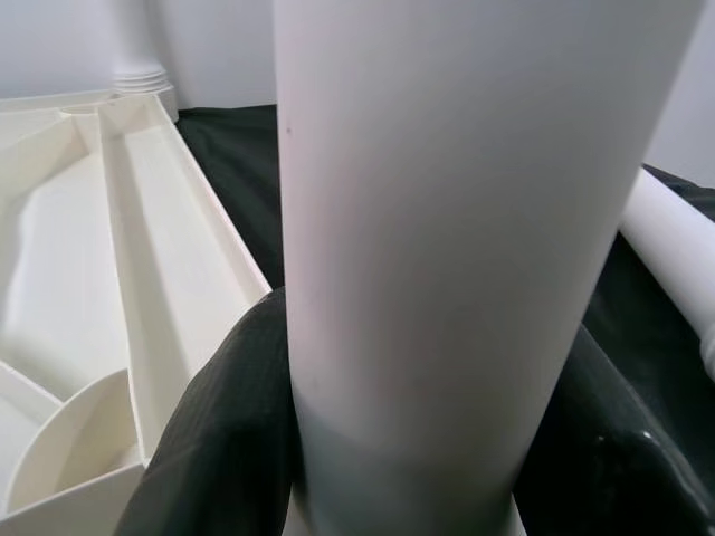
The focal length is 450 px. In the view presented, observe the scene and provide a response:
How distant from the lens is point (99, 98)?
1.556ft

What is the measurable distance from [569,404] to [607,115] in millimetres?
35

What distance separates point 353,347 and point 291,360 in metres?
0.013

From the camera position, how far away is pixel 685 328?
24.0 centimetres

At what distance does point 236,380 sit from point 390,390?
0.021m

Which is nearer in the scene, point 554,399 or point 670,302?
point 554,399

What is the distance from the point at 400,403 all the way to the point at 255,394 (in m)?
0.019

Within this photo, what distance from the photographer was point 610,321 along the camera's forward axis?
24.9 cm

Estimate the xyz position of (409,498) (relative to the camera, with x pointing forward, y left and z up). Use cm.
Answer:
(5.8, -0.7, -3.1)

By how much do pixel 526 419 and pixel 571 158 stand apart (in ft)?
0.104

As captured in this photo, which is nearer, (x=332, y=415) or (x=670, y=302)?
(x=332, y=415)

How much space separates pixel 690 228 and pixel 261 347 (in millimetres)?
274

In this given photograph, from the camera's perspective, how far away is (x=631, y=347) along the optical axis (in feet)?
0.757

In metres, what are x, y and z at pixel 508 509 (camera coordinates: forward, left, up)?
(0.064, -0.022, -0.036)

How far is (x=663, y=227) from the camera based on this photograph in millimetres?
261

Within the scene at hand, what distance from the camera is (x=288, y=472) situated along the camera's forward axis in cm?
6.4

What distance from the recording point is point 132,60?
0.486 m

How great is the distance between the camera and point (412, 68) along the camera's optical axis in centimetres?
4.5

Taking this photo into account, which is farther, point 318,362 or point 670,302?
point 670,302

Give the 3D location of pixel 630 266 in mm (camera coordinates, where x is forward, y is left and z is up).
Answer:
(289, -179, -2)

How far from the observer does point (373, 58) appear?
46mm
